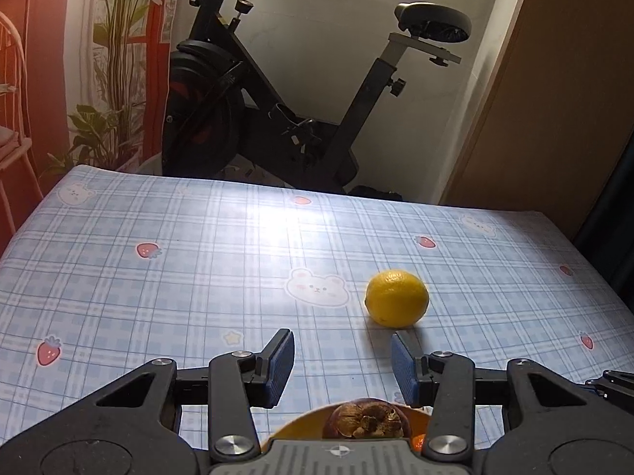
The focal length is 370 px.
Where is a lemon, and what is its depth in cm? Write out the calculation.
Location: (397, 298)
Edge pixels: (365, 294), (428, 303)
Apparent size = √((428 − 365)² + (303 − 294)²) = 64 px
Actual size ≈ 5.9 cm
Distance from the camera = focal length × actual size ÷ apparent size = 370 × 5.9 ÷ 64 = 34.1 cm
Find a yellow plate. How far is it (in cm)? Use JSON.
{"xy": [308, 425], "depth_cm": 22.2}
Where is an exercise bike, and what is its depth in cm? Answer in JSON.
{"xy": [211, 125], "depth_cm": 111.5}
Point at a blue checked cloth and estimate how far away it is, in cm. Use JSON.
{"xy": [122, 272], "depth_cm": 31.1}
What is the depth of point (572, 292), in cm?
47.0
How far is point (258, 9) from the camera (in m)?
1.153
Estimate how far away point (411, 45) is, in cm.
86.2
